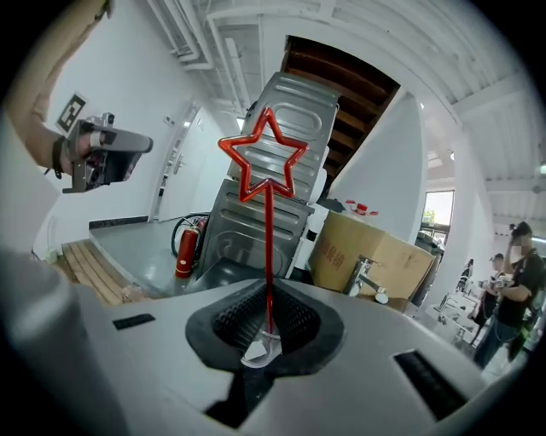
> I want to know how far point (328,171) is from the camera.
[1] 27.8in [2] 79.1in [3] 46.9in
[2]
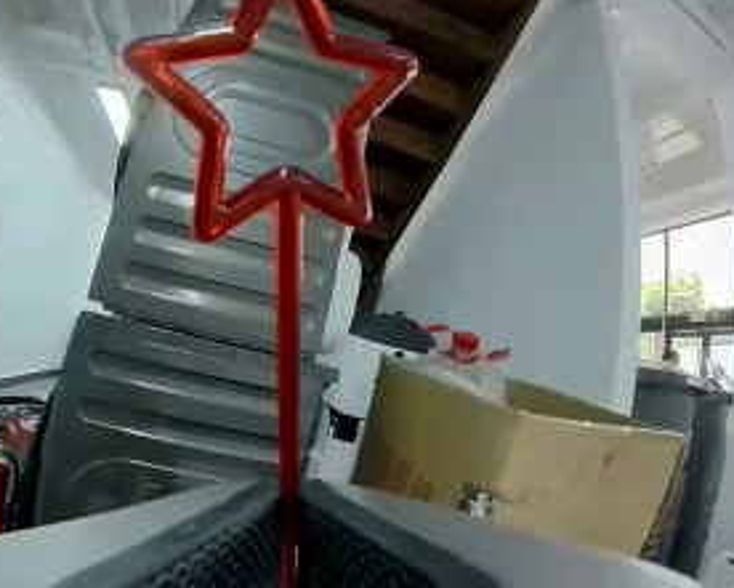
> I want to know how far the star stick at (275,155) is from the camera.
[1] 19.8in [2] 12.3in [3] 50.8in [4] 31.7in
[4]
